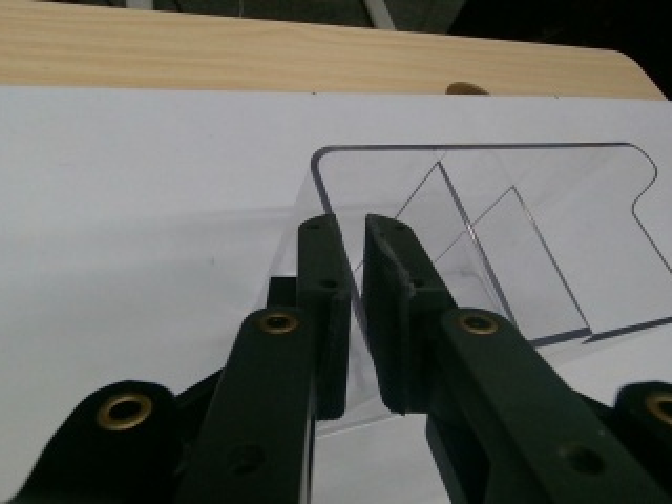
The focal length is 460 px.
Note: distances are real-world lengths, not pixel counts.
As the crow flies, pixel (568, 364) to pixel (574, 450) is 8.2 inches.
Pixel (343, 116) is at a depth of 10.9 inches.
The distance from the camera to pixel (57, 318) is 6.9 inches.
The distance between the lens and pixel (80, 389) is 6.5 inches.
Between pixel (57, 318) and pixel (80, 389), the distance is 1.2 inches.
Between pixel (574, 450) and pixel (187, 328), the more distant from the lens is pixel (187, 328).
